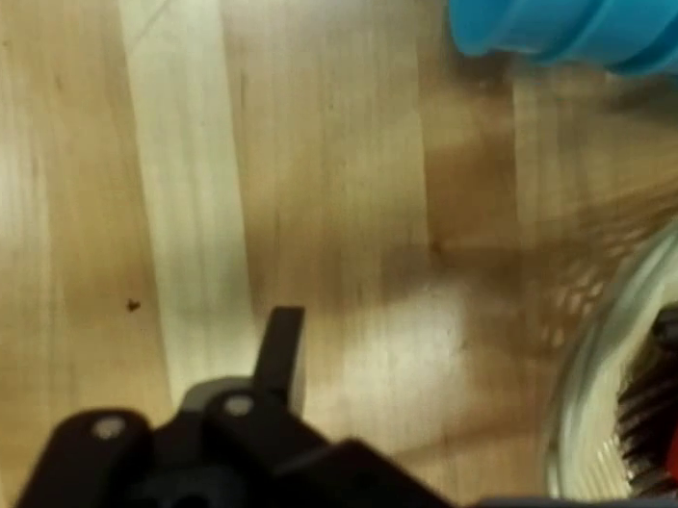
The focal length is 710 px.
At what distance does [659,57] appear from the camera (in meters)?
0.14

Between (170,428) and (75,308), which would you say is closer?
(170,428)

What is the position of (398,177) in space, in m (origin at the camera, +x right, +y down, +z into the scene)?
(0.017, -0.022, 0.202)

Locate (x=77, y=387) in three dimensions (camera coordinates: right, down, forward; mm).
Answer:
(-78, 40, 215)

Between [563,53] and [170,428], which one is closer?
[170,428]

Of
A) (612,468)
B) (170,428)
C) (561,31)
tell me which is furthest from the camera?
(612,468)

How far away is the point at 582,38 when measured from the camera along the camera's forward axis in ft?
0.46

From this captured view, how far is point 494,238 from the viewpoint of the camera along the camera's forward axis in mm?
205

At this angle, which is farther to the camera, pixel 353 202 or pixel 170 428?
pixel 353 202

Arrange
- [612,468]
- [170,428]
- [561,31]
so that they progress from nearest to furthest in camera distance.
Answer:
[170,428] < [561,31] < [612,468]

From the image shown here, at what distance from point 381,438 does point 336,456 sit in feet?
0.43

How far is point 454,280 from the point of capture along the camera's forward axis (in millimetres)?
208

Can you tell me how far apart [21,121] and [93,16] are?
3.5 cm

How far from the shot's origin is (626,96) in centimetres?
19.7

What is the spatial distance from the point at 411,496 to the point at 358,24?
0.14 meters

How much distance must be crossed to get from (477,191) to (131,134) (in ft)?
0.33

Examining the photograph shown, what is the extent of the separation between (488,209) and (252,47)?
0.265 ft

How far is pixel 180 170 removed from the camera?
0.20 m

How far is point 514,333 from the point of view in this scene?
21.1 cm

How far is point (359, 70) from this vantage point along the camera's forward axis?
0.20 meters

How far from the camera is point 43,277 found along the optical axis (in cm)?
20.9

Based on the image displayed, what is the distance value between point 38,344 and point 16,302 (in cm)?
1.4

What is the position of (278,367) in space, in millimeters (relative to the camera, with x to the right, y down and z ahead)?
(-11, 20, 127)
